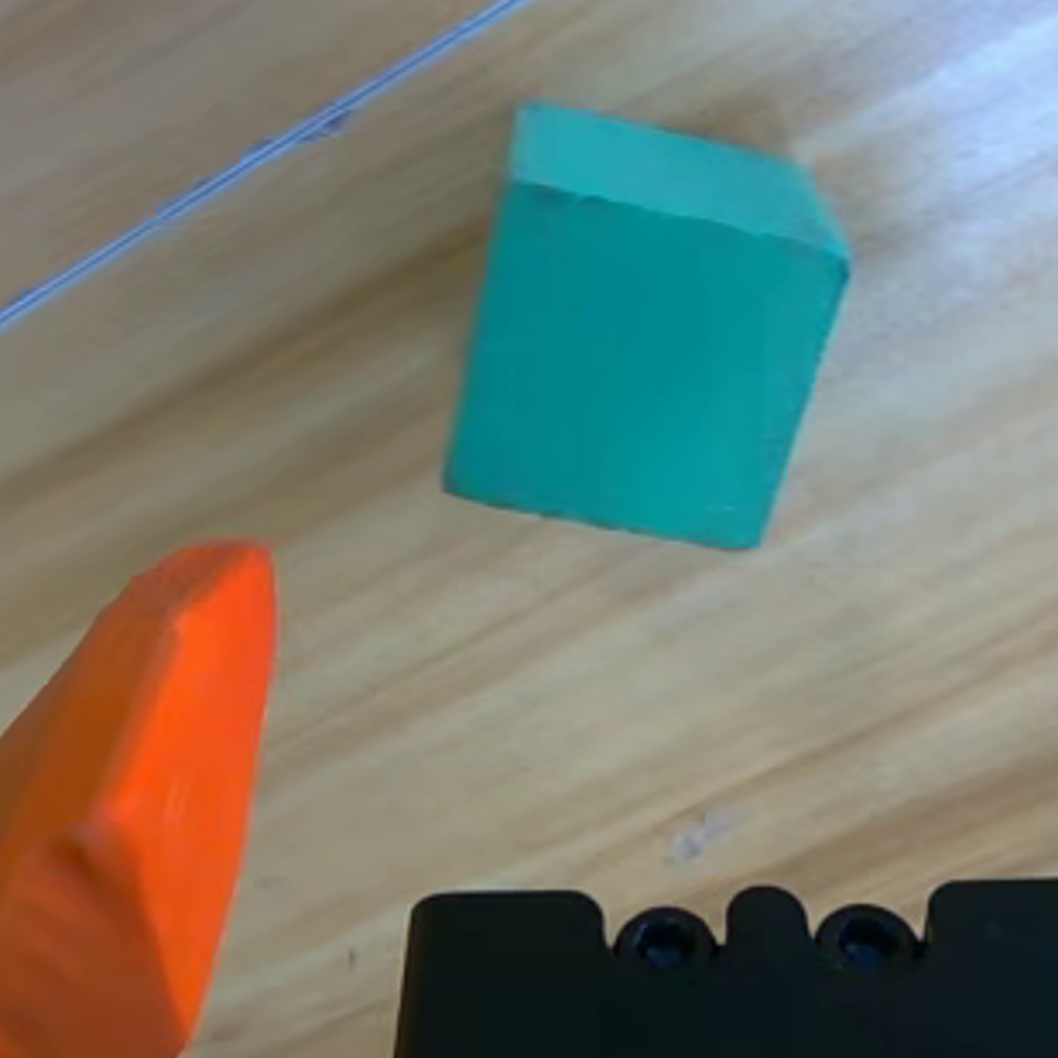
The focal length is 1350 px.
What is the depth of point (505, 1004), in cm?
7.4
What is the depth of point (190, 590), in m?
0.117
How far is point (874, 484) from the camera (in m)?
0.210
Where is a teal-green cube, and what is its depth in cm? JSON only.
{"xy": [669, 268], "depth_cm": 15.0}
